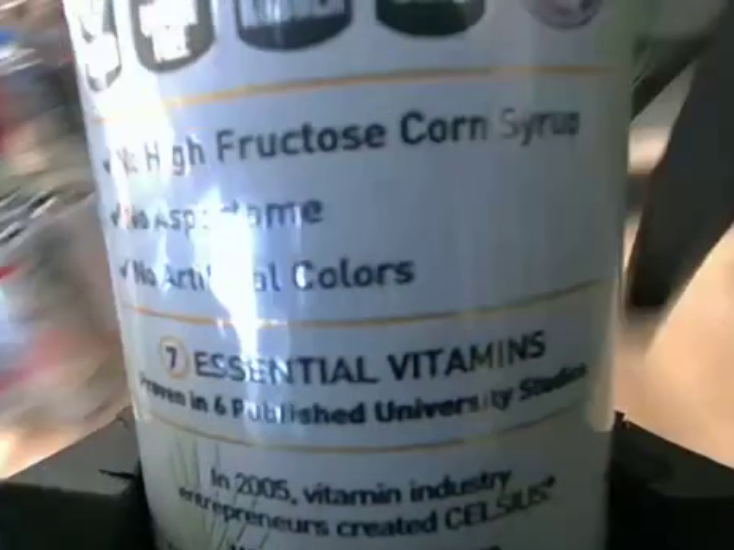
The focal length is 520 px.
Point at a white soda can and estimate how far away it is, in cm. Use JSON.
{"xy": [360, 149], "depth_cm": 4.6}
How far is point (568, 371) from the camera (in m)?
0.055
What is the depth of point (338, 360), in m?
0.050
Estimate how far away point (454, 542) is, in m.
0.053
